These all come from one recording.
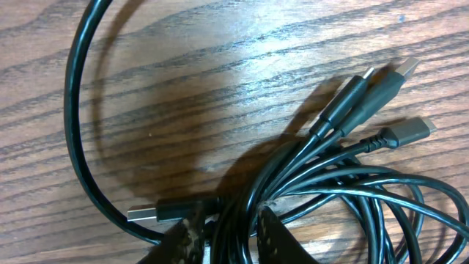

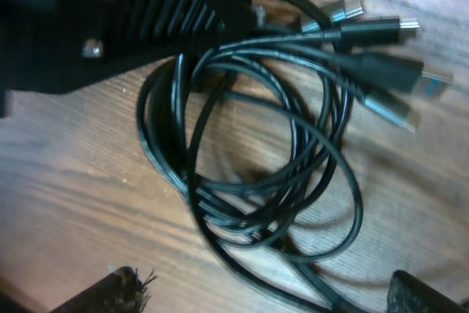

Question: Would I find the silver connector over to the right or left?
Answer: right

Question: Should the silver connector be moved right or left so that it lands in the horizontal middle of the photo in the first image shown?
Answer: left

